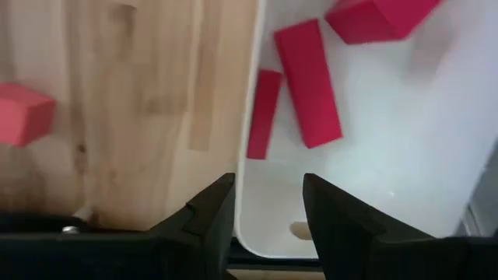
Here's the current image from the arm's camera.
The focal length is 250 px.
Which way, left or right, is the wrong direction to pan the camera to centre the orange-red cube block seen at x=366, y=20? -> left
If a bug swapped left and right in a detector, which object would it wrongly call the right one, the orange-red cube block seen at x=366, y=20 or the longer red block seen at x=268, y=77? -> the longer red block
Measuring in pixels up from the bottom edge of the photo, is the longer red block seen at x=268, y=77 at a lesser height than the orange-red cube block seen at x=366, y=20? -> yes
